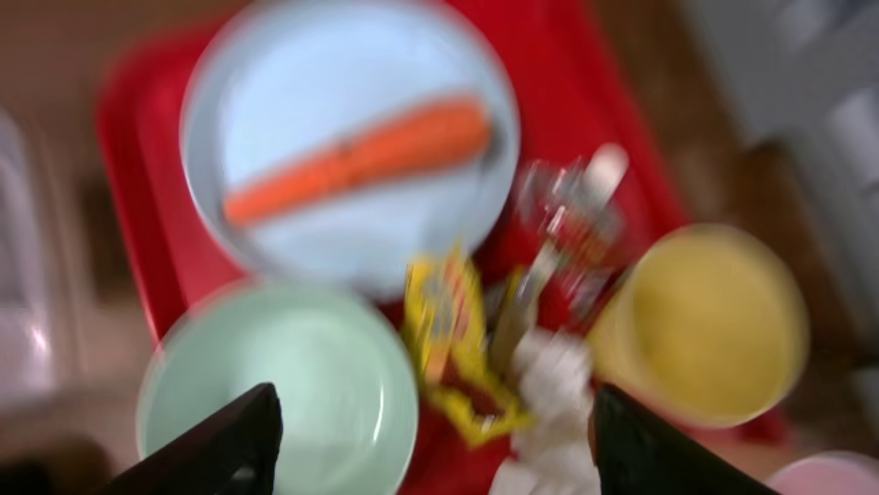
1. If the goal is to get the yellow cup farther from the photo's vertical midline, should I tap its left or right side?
left
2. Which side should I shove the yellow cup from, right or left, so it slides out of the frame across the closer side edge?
left
